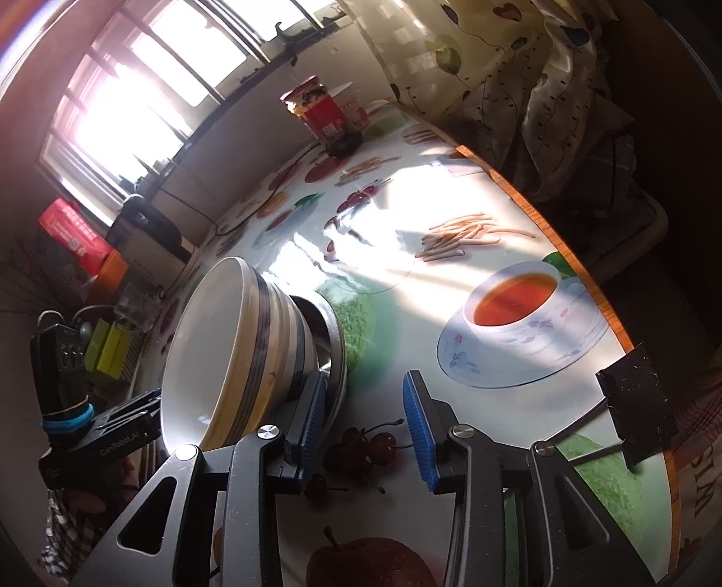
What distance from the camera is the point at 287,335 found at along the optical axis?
0.346 feet

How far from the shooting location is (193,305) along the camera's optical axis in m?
0.161

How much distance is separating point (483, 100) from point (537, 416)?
46.0cm

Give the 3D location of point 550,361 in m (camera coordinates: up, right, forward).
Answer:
(-0.027, 0.092, 0.109)

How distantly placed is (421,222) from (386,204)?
5.4 cm

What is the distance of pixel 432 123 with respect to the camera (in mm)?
428

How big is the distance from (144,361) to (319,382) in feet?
2.028

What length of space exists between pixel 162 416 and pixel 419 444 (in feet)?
0.477

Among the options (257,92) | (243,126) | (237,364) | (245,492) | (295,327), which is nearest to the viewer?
(245,492)

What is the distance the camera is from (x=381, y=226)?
23.3 centimetres

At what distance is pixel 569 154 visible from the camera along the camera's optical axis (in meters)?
0.299

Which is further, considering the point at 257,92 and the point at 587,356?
the point at 257,92

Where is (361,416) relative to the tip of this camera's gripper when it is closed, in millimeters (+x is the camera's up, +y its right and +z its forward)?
(-28, 0, 23)

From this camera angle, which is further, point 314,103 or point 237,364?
point 314,103

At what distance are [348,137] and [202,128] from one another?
42.7 centimetres

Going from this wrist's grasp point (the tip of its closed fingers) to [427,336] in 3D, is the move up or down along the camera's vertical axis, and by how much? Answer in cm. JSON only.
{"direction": "up", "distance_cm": 1.9}

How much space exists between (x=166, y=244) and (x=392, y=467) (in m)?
0.648

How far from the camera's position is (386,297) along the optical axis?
7.40 inches

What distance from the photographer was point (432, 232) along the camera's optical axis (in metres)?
0.195

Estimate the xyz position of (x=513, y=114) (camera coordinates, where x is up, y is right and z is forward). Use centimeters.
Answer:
(30.4, 24.3, 31.3)

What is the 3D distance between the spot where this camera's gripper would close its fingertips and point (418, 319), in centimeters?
5.7

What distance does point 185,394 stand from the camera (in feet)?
0.466

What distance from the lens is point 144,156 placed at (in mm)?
502

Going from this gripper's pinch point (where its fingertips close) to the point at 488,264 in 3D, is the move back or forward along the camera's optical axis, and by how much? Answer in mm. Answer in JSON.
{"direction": "forward", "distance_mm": 26}

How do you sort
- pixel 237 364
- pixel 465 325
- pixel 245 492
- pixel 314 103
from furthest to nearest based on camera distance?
pixel 314 103, pixel 465 325, pixel 237 364, pixel 245 492

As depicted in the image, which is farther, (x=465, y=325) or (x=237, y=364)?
(x=465, y=325)

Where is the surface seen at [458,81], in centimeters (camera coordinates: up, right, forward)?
(36.8, 16.0, 32.2)
